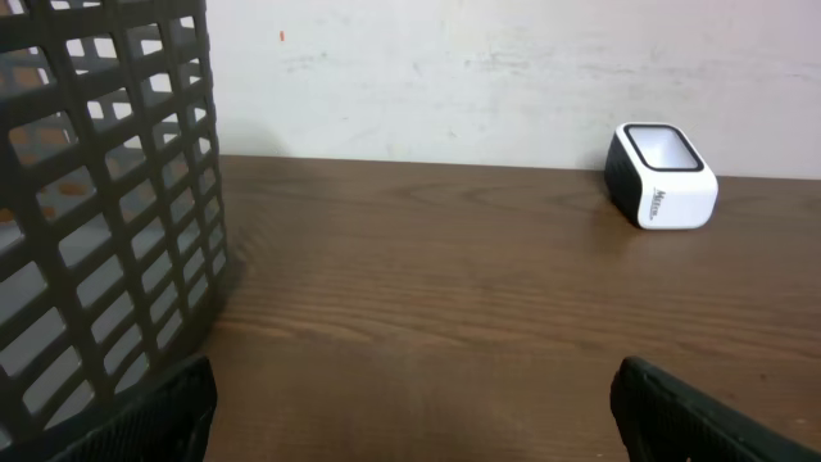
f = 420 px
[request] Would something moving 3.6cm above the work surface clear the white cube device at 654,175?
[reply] Nope
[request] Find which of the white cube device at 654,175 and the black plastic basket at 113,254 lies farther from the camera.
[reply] The white cube device lies farther out.
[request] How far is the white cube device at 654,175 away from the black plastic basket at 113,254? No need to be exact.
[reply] I'd say 48cm.
